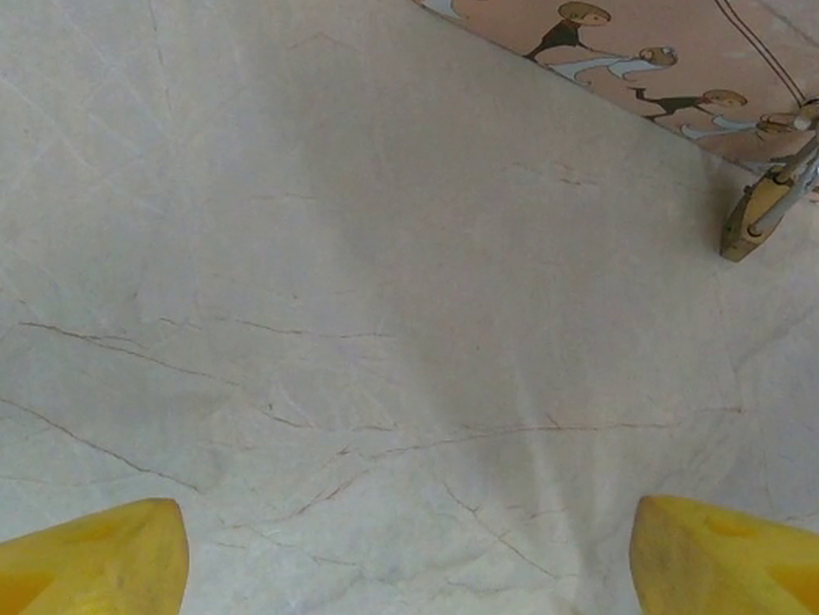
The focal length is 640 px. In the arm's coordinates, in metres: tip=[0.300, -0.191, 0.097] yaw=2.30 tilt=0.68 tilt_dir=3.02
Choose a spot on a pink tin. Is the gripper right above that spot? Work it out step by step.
Pink tin: at (624, 12)
Spot straight below the gripper: (241, 427)
Offset right in the picture ≈ 0.081 m
Offset up in the picture ≈ 0.102 m
Picture right, in the arm's axes = (cos(yaw), sin(yaw)) = (cos(2.30), sin(2.30)) = (-0.666, 0.746)
Picture up, in the arm's axes = (-sin(yaw), cos(yaw)) = (-0.746, -0.666)
Move = offset right * picture right + offset up * picture up = 0.081 * (-0.666, 0.746) + 0.102 * (-0.746, -0.666) = (-0.130, -0.008) m
Target = tip + move = (0.300, -0.191) + (-0.130, -0.008) = (0.170, -0.199) m
Distance to move = sqrt((-0.130)^2 + (-0.008)^2) = 0.130 m
Lined up (within 0.02 m)? 0.130 >= 0.02, so no
